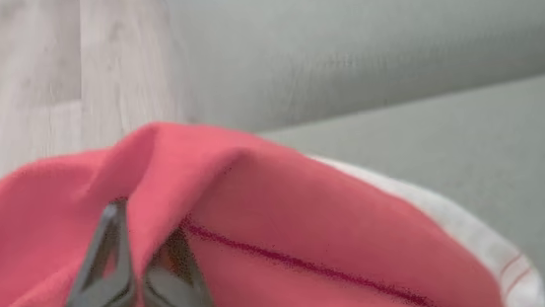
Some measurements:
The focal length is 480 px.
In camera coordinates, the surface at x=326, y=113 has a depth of 523 mm.
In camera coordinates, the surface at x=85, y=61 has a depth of 1259 mm.
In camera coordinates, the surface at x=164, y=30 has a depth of 1409 mm.
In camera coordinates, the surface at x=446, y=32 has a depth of 543 mm.
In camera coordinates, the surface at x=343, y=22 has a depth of 549 mm.
